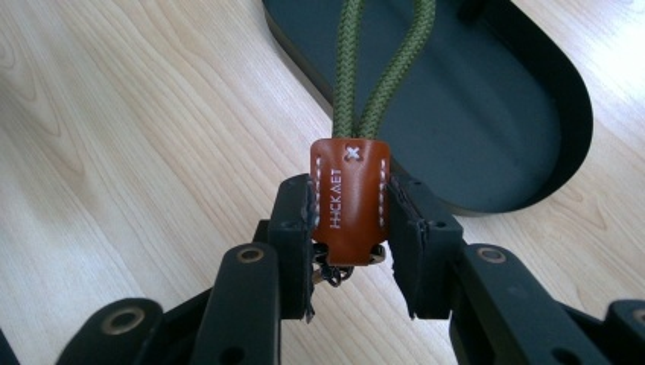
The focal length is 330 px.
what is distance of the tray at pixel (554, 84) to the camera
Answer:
257 millimetres
